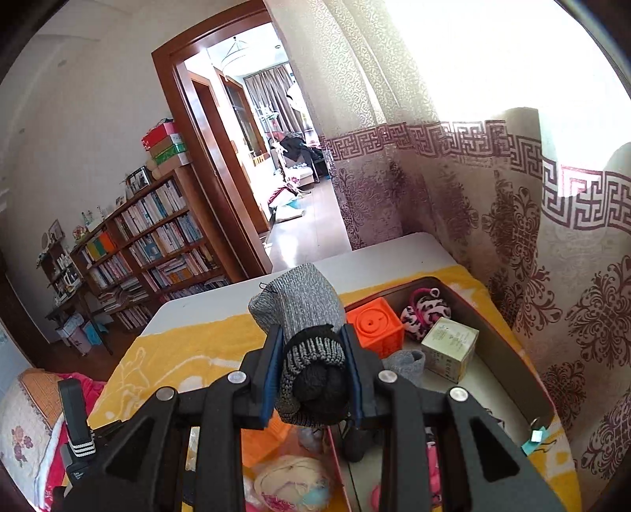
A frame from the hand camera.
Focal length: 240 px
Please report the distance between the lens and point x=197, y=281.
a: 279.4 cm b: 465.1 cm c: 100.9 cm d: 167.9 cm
d
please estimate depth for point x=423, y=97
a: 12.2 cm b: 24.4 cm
b
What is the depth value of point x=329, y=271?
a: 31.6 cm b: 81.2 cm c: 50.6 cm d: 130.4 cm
c
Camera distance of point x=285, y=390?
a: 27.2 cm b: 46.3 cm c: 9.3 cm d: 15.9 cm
c
